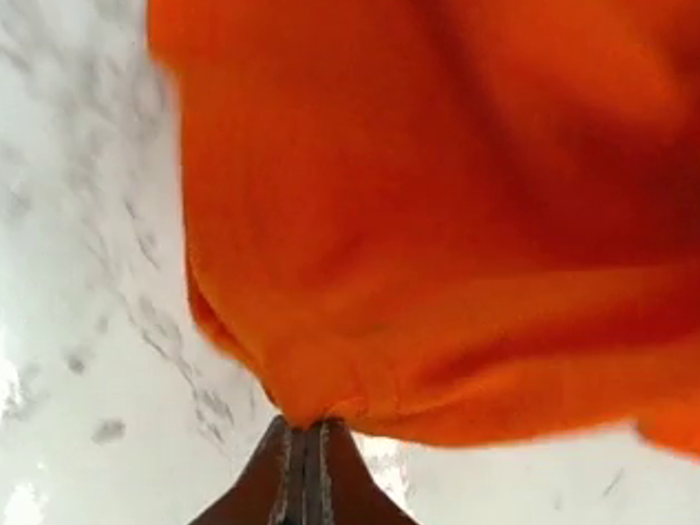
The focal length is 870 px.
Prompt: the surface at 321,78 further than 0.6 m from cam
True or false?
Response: False

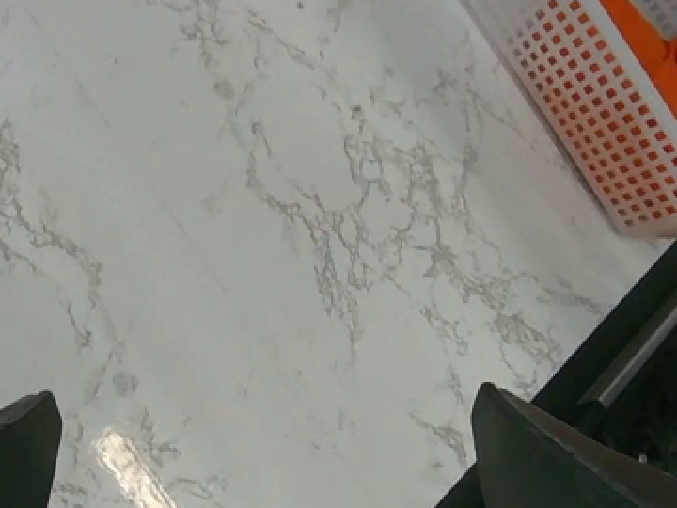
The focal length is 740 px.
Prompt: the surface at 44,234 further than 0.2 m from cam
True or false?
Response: True

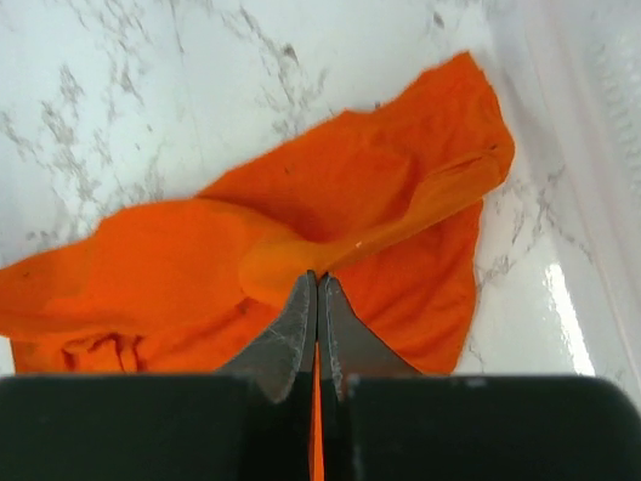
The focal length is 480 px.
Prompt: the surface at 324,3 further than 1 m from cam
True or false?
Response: False

